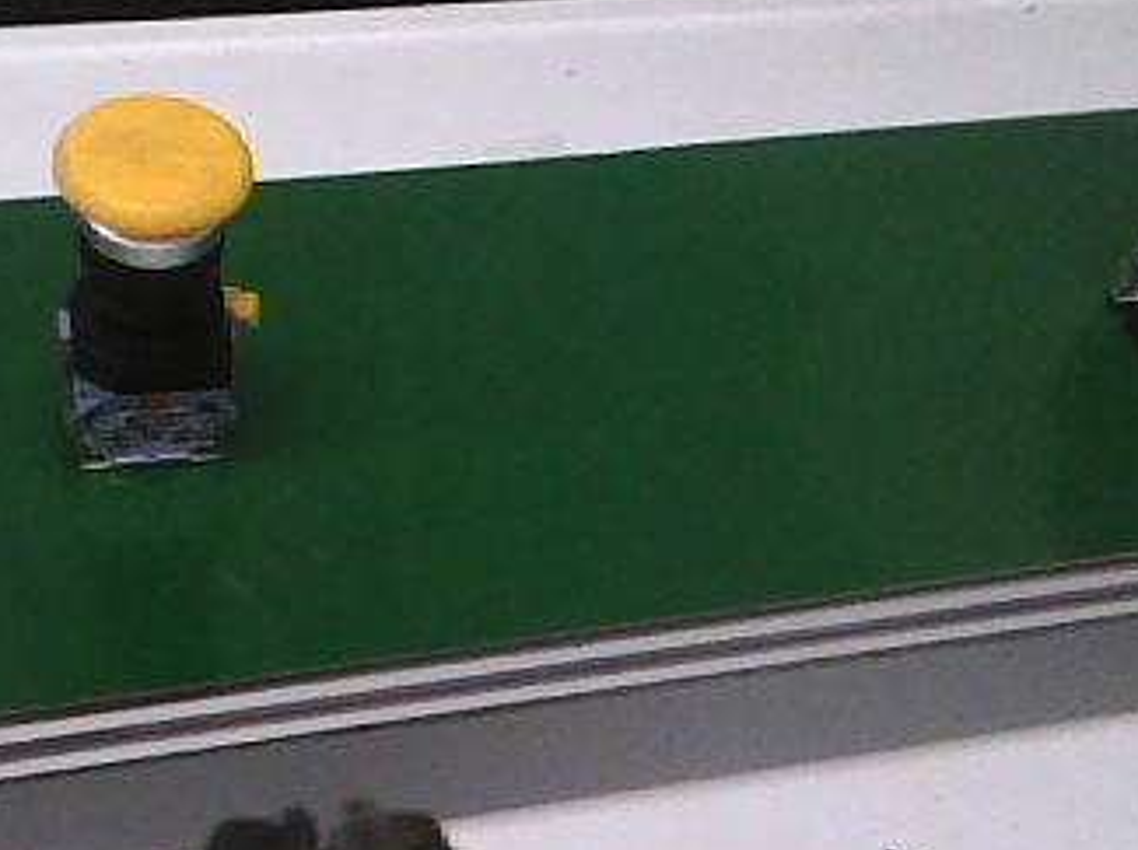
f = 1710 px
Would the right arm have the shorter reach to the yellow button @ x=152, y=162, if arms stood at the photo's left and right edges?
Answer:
no
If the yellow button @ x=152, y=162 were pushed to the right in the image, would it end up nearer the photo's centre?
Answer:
yes
